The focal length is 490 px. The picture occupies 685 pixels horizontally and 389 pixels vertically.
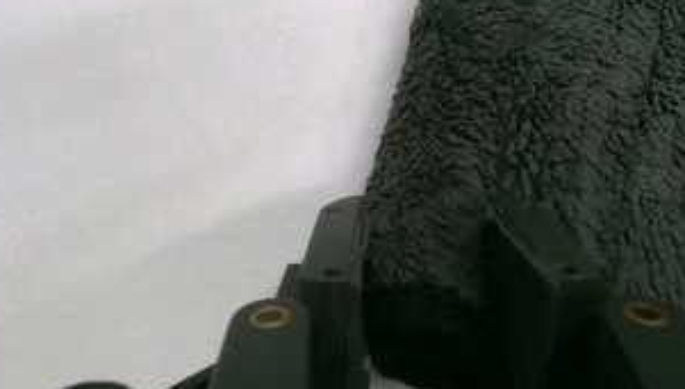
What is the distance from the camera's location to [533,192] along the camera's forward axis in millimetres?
100

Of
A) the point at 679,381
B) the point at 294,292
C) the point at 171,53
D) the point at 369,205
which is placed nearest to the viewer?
the point at 679,381

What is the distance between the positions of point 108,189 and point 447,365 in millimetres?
80

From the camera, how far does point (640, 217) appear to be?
104 mm

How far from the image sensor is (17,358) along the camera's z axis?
0.315 ft

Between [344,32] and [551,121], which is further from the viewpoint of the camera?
[344,32]

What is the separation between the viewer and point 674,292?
98 millimetres

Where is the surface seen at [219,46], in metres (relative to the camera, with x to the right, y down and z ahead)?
(-0.031, -0.037, 0.128)

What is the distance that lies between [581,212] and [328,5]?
0.281 feet

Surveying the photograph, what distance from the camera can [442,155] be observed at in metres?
0.100

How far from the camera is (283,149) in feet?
0.392

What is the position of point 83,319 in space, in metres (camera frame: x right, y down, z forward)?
(-0.051, 0.025, 0.100)

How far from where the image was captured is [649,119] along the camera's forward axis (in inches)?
4.58

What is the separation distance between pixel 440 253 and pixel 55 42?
0.340ft

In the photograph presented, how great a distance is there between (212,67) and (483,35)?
0.218 ft

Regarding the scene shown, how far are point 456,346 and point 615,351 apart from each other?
0.096 feet

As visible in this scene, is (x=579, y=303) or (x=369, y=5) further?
(x=369, y=5)

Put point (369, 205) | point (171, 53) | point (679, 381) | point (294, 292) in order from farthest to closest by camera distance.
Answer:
point (171, 53)
point (369, 205)
point (294, 292)
point (679, 381)

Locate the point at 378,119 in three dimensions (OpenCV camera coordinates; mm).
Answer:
(9, -19, 122)

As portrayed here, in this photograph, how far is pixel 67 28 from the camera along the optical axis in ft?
0.408

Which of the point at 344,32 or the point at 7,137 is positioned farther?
the point at 344,32

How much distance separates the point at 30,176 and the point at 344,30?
0.271ft

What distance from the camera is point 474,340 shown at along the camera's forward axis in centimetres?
8.4
